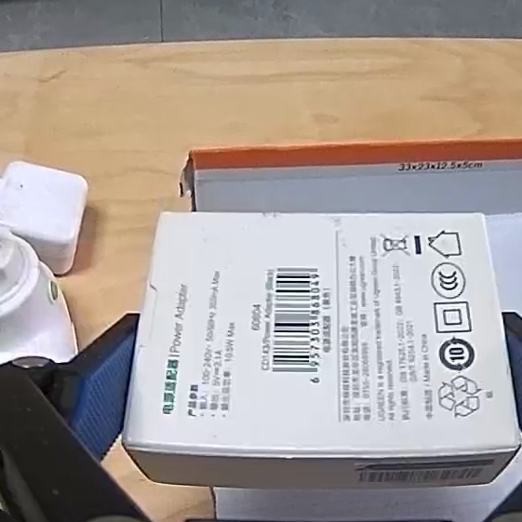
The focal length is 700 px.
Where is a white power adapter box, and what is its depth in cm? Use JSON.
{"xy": [306, 349], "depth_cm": 13.2}
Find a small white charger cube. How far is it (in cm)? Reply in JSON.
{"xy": [37, 202], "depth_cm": 28.3}
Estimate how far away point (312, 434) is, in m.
0.120
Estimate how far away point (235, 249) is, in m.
0.147
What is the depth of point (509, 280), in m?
0.311
